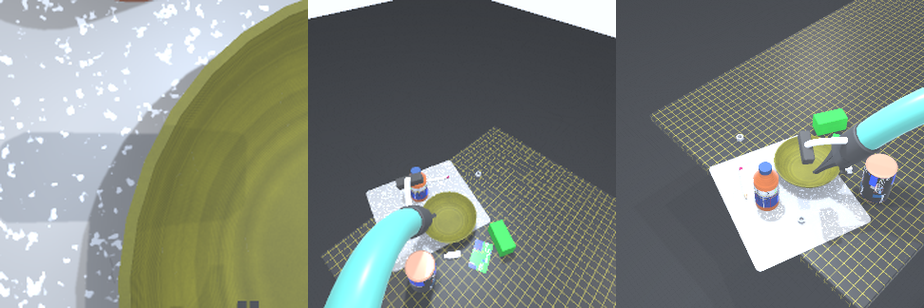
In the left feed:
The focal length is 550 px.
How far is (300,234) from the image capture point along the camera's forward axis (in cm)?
19.3

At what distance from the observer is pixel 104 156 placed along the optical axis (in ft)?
0.623

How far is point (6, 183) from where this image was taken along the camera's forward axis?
0.187 meters

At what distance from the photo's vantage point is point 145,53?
192 mm

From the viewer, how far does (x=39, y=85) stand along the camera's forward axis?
7.41 inches

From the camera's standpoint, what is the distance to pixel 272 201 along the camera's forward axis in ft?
0.629
